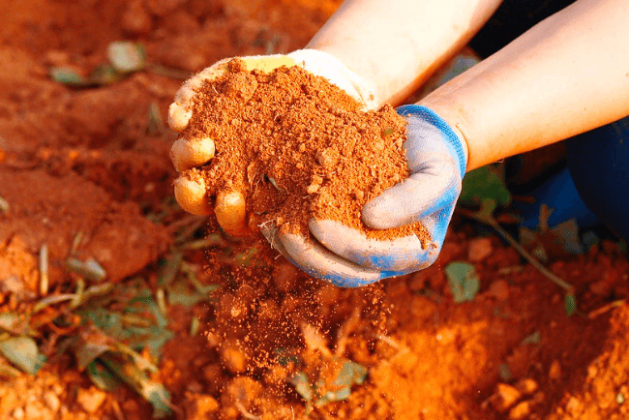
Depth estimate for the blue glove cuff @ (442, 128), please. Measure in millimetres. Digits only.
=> 693
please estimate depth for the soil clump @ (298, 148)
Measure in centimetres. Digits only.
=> 67.2
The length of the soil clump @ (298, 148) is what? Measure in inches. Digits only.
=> 8.5
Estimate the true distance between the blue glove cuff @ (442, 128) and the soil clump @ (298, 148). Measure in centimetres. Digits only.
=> 12.1
